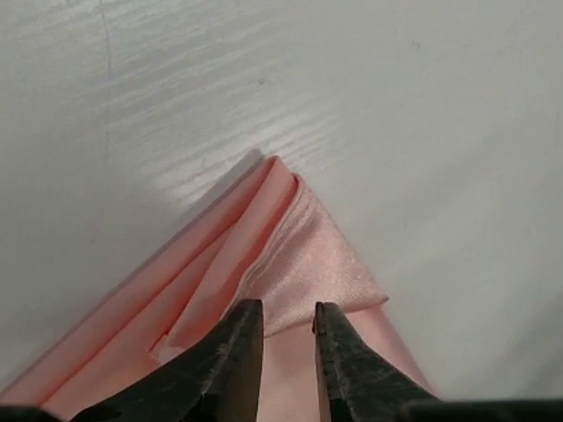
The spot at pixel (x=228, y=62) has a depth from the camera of 16.3 centimetres.
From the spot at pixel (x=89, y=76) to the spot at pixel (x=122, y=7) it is 2.0 centimetres.
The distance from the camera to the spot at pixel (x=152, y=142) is 15.8 centimetres.
